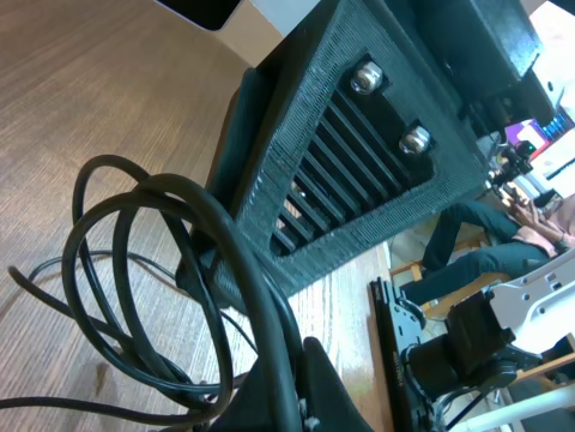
> What is the distance between the camera and the spot at pixel 250,36? Report lengths in centimeters. Round it. Leave out the unit.
73
> Give me the depth of the spot at pixel 376,205. Report lengths in centimeters. Round it. Leave out the unit.
10
> What distance separates the spot at pixel 376,414 from the camera? Report lengths in centimeters. Round it. Leave out the unit.
43
> The spot at pixel 153,165 or the spot at pixel 530,202: which one is nearer the camera?
spot at pixel 153,165
> Give the 3D distance separating the spot at pixel 376,205 and the spot at pixel 153,165. Report lengths in centimeters. Round it. Leave out the unit.
37
